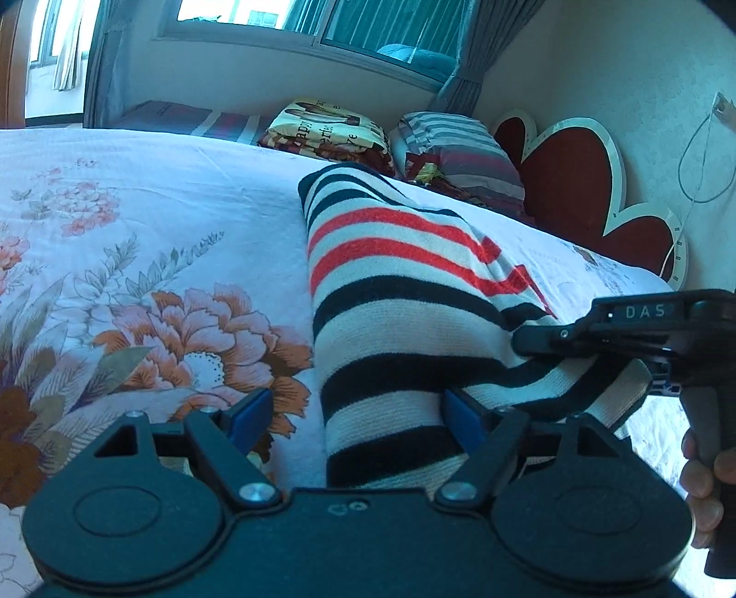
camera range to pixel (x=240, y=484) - 2.4 inches
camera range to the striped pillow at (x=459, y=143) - 49.0 inches
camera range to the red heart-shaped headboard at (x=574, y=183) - 47.7 inches
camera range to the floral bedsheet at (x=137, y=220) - 9.3 inches
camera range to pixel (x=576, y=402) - 6.1 inches
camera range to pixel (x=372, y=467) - 4.6 inches
